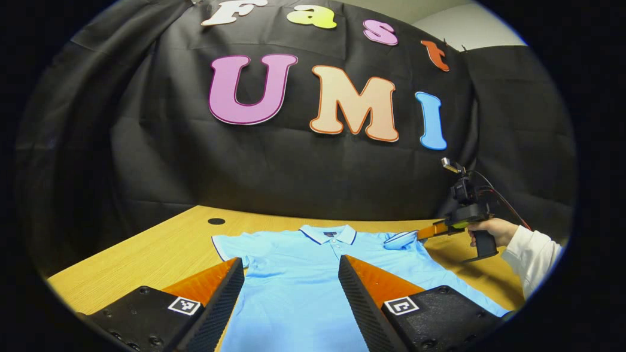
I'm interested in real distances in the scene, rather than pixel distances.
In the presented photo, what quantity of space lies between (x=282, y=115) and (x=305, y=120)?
0.073 metres

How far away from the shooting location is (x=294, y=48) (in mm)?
549

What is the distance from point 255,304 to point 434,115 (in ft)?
2.801

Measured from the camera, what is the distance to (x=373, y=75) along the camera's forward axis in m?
0.588

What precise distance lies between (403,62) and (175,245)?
3.352 ft

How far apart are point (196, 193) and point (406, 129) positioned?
2.567 feet

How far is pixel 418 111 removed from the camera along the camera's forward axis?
617 millimetres

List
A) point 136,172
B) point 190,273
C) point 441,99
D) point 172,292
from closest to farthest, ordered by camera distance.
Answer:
1. point 172,292
2. point 190,273
3. point 136,172
4. point 441,99

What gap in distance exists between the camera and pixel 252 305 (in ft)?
0.630

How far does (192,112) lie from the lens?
0.523 meters

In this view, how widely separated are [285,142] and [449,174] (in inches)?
26.08

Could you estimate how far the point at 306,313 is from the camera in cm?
18.9

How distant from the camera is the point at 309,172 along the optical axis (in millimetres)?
599

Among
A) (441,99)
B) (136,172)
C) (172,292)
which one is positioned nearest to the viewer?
(172,292)

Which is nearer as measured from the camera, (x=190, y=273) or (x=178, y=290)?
(x=178, y=290)

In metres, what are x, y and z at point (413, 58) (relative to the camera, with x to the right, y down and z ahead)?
(0.466, -0.588, 0.606)

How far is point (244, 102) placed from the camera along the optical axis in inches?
21.47

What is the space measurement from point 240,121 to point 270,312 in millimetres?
567

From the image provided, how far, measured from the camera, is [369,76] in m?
0.586

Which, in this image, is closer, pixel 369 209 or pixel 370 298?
pixel 370 298

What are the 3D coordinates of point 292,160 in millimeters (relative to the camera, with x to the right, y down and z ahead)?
(-61, -56, 588)

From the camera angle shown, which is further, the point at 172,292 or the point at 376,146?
the point at 376,146

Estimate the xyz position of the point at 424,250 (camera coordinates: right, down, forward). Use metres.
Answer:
(0.265, 0.191, 0.359)
